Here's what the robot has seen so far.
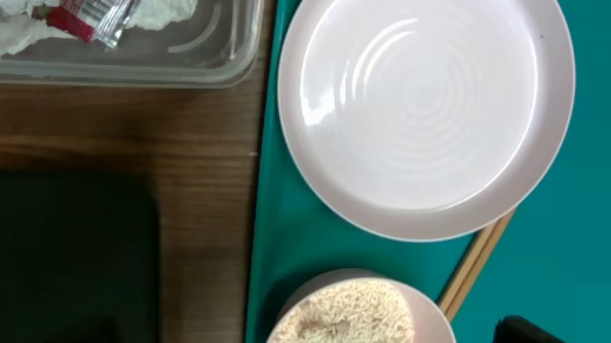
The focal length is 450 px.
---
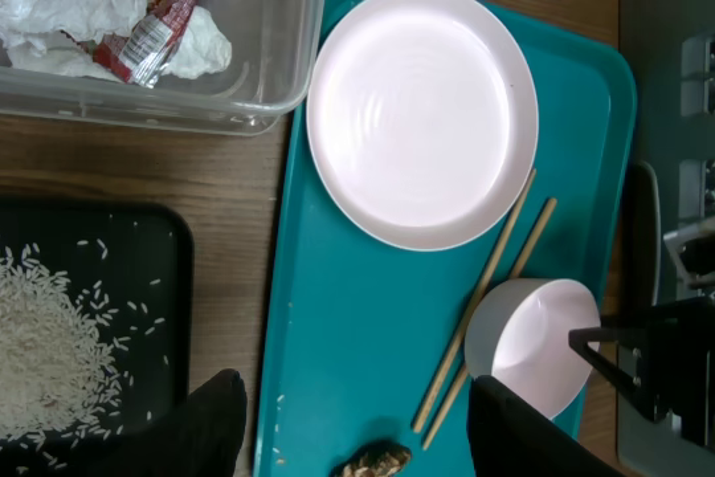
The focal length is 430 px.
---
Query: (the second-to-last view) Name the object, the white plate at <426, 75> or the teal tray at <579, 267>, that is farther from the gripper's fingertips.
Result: the teal tray
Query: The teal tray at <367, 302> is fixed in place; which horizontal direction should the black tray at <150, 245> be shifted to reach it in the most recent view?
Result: right
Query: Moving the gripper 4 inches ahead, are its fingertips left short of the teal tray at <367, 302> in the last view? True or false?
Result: true
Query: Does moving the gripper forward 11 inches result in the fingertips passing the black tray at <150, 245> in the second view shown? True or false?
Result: true
